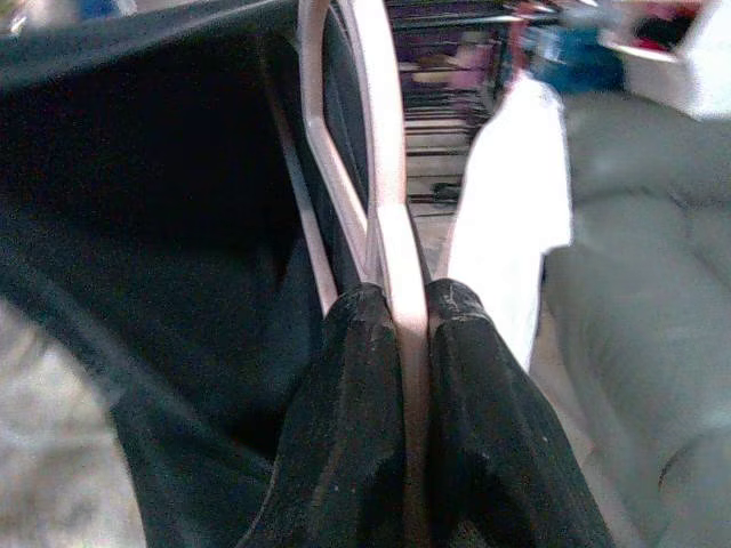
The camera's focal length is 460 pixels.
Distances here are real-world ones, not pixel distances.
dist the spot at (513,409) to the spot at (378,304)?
0.029 m.
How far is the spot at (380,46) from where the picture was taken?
0.087 m.
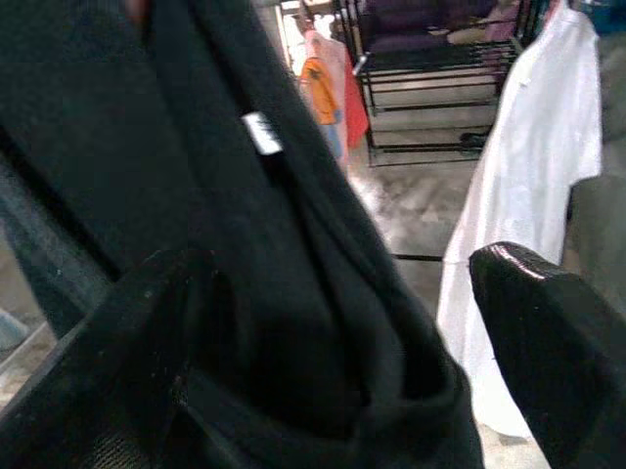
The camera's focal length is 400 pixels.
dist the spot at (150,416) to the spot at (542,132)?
0.645 m.
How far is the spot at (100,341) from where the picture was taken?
0.062 m.
